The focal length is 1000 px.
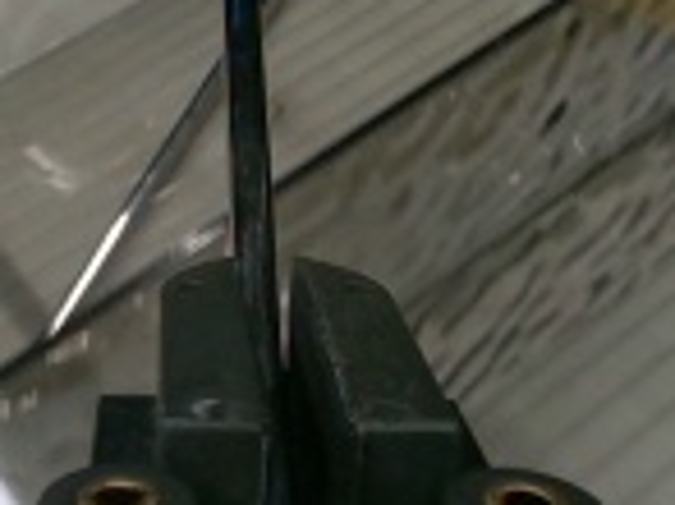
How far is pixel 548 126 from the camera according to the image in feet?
0.878

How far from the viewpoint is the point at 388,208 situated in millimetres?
235

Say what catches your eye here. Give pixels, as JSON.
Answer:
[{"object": "thin black straw", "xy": [241, 89]}]

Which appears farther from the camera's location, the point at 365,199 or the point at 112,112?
the point at 112,112

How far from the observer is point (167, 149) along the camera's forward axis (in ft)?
1.002

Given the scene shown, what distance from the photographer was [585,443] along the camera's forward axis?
25.1cm

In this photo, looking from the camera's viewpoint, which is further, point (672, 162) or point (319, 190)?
point (672, 162)

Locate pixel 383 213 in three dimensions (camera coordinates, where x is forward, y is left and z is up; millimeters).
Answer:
(235, -10, 9)

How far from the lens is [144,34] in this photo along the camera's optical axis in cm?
33.6

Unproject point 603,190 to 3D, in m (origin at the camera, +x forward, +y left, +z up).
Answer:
(0.217, -0.053, 0.013)

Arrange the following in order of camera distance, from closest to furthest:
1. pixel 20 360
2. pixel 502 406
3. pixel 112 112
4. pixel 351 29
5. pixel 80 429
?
pixel 20 360 → pixel 80 429 → pixel 502 406 → pixel 112 112 → pixel 351 29

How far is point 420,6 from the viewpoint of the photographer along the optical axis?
34.3cm

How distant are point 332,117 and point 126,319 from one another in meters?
0.141

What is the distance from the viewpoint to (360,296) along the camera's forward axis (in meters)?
0.095

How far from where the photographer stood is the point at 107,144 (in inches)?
12.06

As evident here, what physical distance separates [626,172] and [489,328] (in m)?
0.043

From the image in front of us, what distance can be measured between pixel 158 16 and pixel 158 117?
0.156ft

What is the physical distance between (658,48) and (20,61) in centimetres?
19.4
